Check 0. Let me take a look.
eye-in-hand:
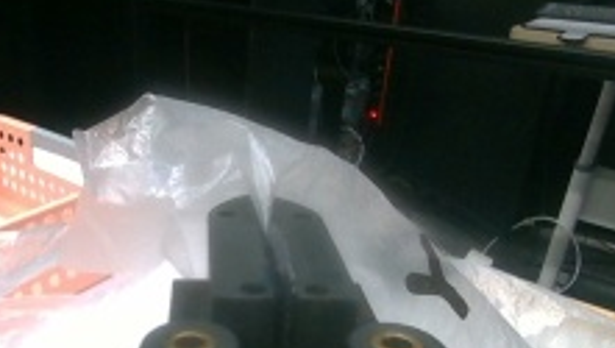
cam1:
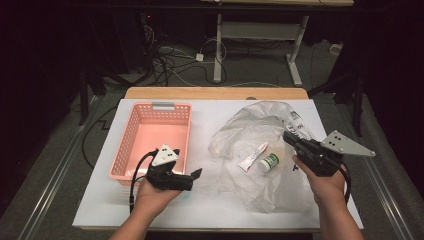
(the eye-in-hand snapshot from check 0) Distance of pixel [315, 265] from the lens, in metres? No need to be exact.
0.1 m
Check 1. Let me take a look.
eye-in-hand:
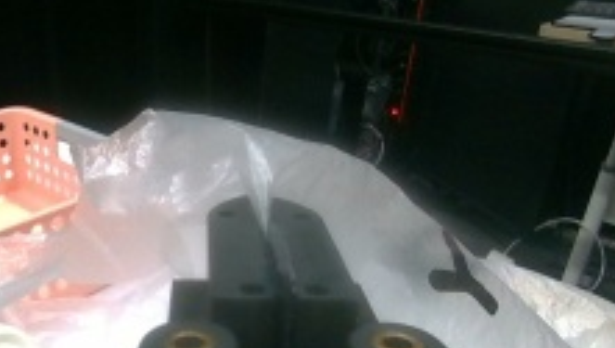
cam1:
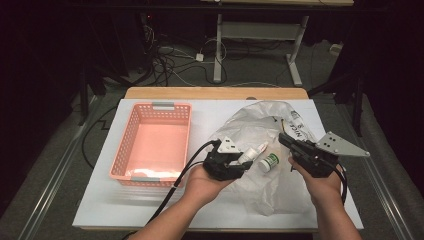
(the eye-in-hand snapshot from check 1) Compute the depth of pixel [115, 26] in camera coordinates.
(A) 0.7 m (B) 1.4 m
B
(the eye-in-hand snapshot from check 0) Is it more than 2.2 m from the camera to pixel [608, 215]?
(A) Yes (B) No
B
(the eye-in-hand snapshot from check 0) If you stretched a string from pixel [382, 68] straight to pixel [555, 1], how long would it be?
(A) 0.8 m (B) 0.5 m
B
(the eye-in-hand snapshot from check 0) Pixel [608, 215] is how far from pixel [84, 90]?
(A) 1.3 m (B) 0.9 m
A
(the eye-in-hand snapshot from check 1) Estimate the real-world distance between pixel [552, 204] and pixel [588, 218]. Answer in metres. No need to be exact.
0.2 m
